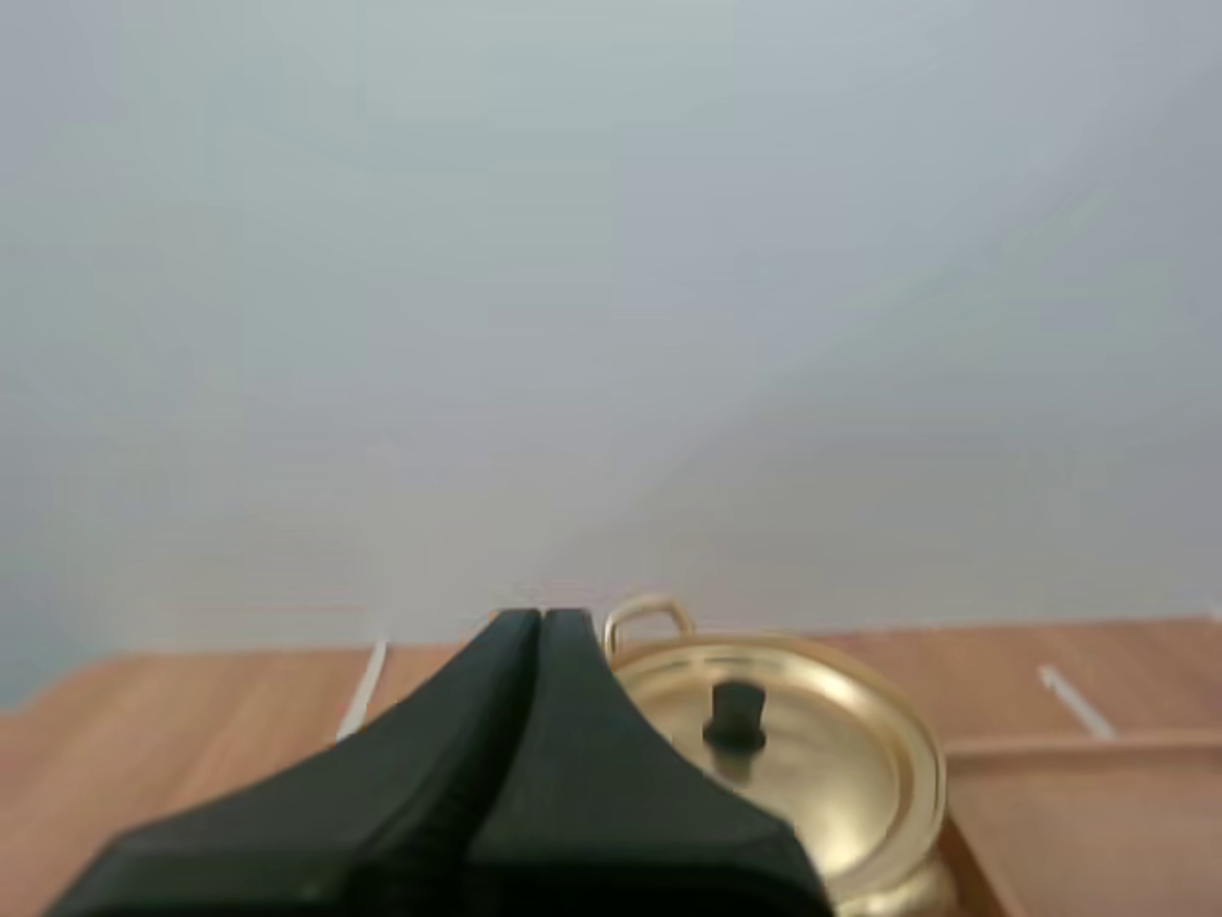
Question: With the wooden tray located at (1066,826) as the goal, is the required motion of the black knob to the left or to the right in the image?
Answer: right

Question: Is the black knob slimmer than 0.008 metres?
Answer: nope

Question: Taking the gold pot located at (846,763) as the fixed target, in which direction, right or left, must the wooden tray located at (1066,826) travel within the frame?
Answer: left

